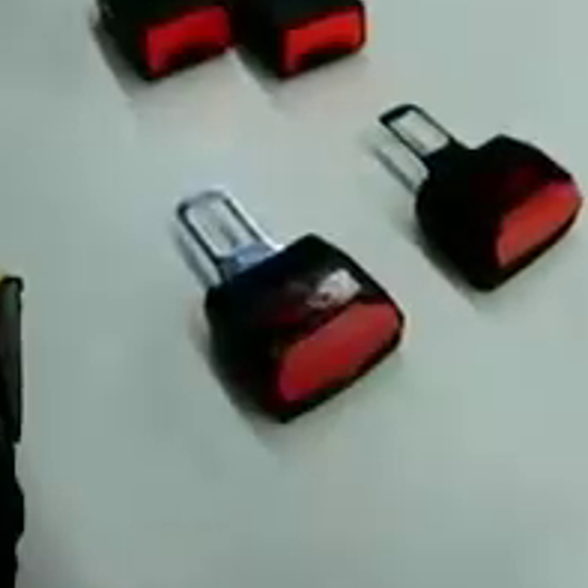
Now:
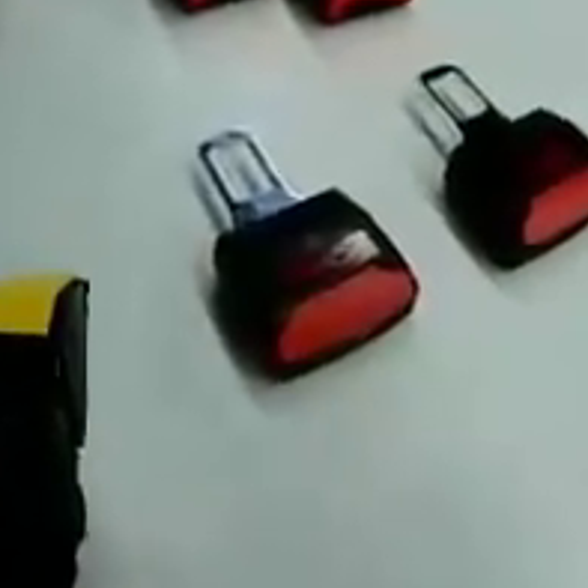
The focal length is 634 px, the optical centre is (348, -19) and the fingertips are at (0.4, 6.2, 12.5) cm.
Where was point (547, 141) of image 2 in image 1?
[510, 165]
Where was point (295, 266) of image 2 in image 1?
[283, 311]
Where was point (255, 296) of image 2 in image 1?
[248, 344]
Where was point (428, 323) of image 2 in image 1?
[415, 352]
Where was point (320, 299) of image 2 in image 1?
[311, 340]
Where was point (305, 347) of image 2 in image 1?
[303, 387]
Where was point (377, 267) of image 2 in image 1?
[361, 303]
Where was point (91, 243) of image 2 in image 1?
[79, 303]
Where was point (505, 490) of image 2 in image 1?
[513, 501]
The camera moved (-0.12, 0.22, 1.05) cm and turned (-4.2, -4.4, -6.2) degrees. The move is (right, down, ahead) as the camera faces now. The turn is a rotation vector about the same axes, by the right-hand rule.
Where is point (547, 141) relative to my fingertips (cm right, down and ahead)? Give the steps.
Same point in image 1: (510, 165)
Lens distortion: too large to triangulate
Estimated depth ≈ 21.4 cm
Right of the camera ≈ 7.1 cm
Down from the camera ≈ 5.7 cm
From the fingertips = (right, down, depth) - fingertips = (7.1, 5.7, 21.4) - (0.4, 6.2, 12.5) = (6.7, -0.5, 8.9) cm
Between the fingers? no
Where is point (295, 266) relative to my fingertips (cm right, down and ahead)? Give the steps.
Same point in image 1: (283, 311)
Lens distortion: too large to triangulate
Estimated depth ≈ 16.4 cm
Right of the camera ≈ -1.5 cm
Down from the camera ≈ 8.0 cm
From the fingertips = (right, down, depth) - fingertips = (-1.5, 8.0, 16.4) - (0.4, 6.2, 12.5) = (-1.9, 1.8, 3.9) cm
Between the fingers? no
